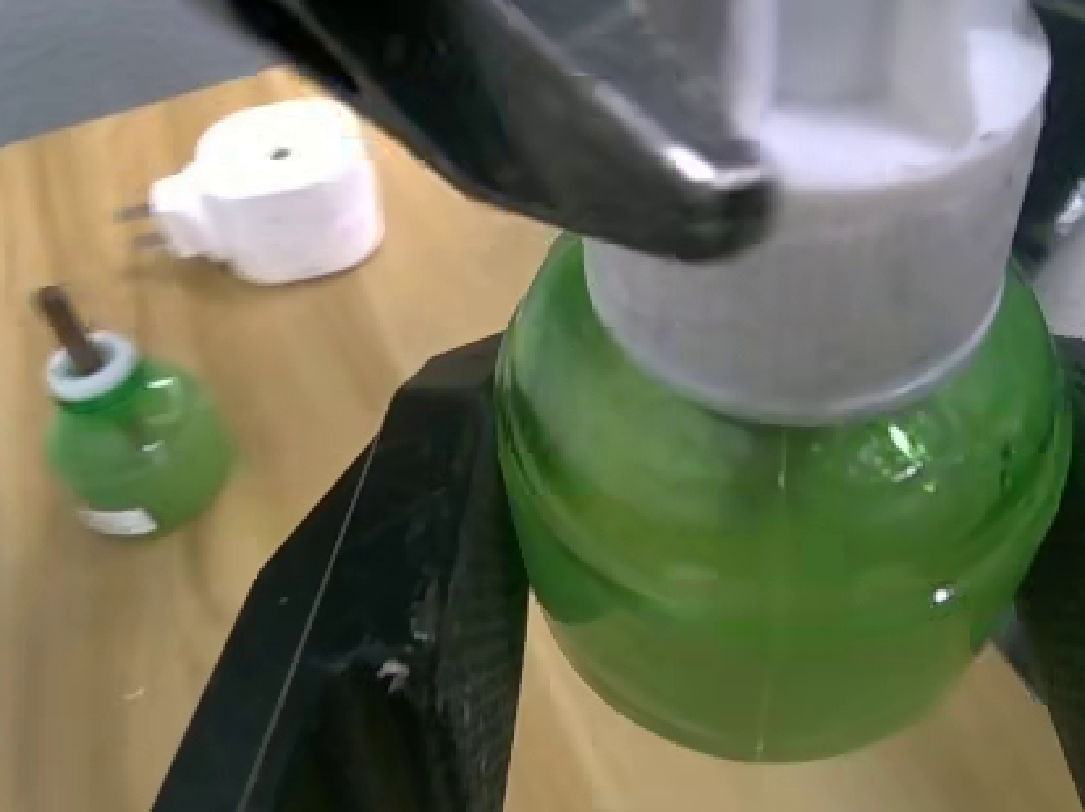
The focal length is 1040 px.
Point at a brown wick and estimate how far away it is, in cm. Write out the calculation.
Position in the image: (56, 310)
Endpoints: (44, 289), (93, 370)
Apparent span = sqrt((93 - 44)^2 + (370 - 289)^2) = 95 px
Real span ≈ 2.4 cm
Distance = focal length * real span / apparent span = 1040 * 2.4 / 95 = 26.3 cm
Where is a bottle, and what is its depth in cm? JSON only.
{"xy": [137, 436], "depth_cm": 27.9}
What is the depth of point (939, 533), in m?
0.06
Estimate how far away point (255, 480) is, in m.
0.30
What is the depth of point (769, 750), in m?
0.07
